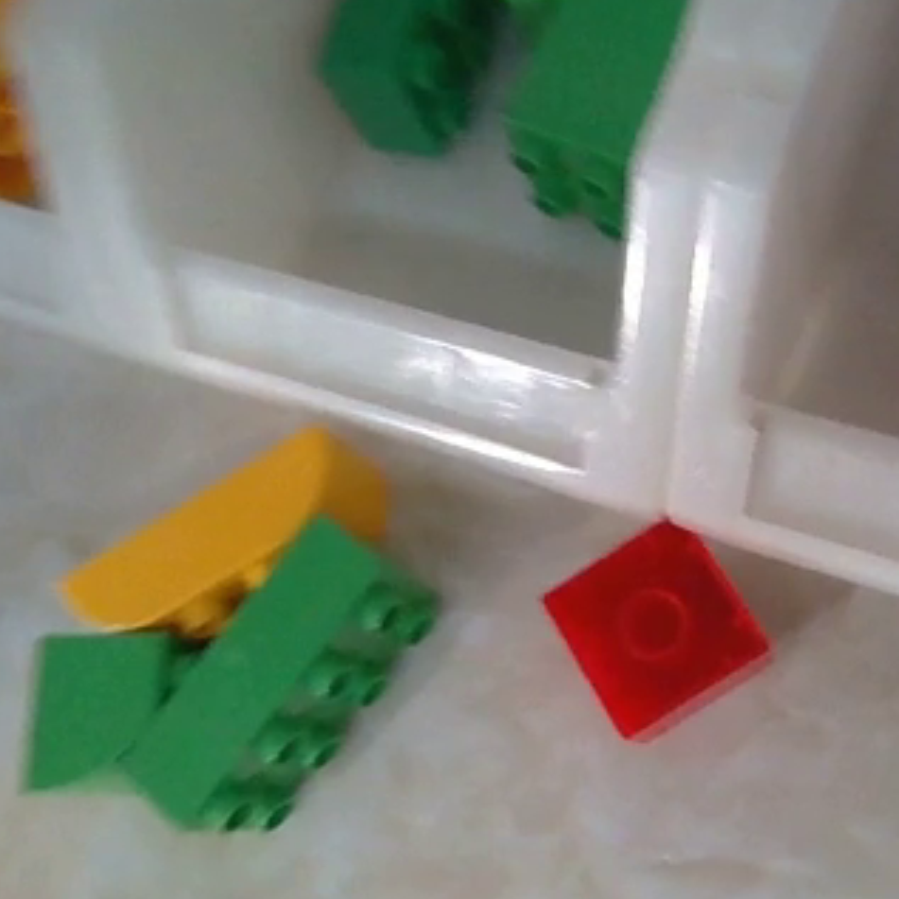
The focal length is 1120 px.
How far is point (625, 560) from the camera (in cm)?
21.0
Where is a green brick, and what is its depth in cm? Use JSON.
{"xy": [259, 716], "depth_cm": 21.0}
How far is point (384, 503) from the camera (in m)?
0.245
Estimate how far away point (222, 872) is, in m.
0.238
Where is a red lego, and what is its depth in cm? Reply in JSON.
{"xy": [656, 625], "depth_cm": 20.7}
